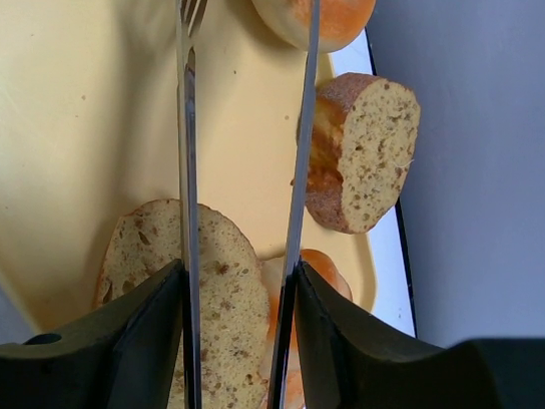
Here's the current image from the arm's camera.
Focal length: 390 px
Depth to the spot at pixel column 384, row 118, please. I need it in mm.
261 mm
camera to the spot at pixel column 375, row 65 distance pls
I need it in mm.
350 mm
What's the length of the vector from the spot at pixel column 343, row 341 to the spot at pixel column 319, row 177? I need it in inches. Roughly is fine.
8 in
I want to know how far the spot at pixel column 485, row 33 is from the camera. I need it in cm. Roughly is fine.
28 cm
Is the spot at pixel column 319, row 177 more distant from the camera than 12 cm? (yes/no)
yes
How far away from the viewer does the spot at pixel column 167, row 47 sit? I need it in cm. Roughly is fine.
19 cm
